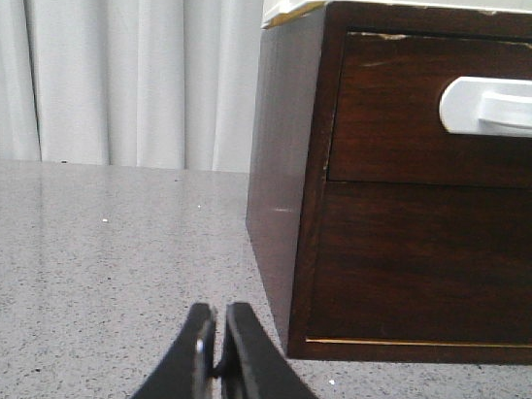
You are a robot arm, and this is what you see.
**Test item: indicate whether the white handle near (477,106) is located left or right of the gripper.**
Right, that's it.

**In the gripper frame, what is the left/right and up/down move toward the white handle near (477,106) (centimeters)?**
Shift 13.8 cm to the right and 2.9 cm up.

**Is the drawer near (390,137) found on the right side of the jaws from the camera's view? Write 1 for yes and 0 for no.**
1

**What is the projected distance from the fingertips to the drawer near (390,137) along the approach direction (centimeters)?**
Estimated 16.1 cm.

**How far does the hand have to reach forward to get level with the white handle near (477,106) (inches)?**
Approximately 6.2 in.

